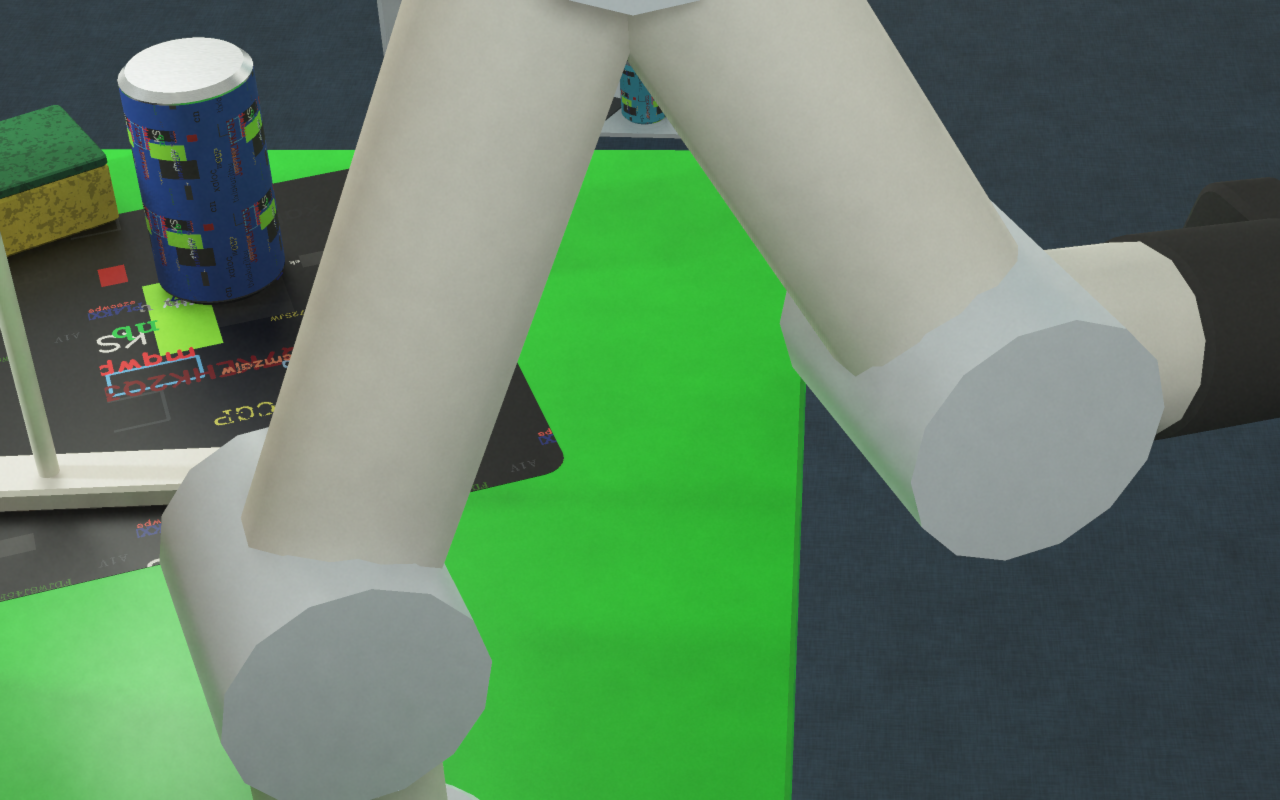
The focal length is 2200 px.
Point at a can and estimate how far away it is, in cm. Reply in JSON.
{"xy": [203, 169], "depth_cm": 107.7}
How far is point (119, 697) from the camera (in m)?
0.893
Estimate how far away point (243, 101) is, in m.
1.074
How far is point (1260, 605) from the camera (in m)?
2.191
